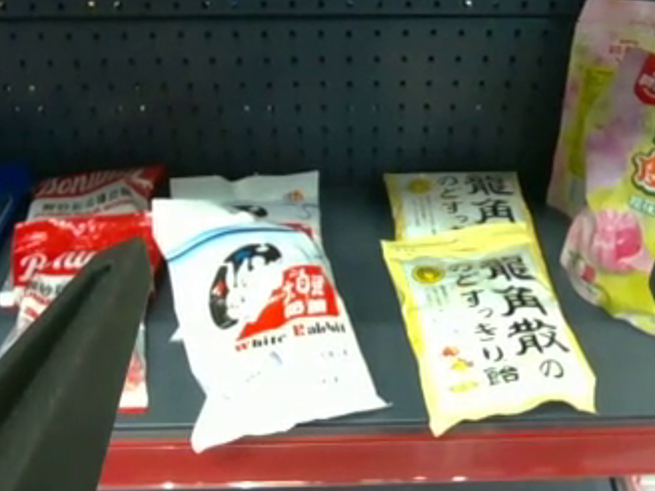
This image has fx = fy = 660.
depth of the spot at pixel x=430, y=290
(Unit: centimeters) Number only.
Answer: 50.1
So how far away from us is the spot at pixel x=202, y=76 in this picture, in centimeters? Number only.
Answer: 56.6
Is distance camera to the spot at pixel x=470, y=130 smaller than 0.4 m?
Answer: no
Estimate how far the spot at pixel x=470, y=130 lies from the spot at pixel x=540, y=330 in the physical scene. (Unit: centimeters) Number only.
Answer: 20.8
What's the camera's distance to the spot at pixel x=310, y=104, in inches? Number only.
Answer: 22.9
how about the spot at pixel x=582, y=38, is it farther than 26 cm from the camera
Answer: yes
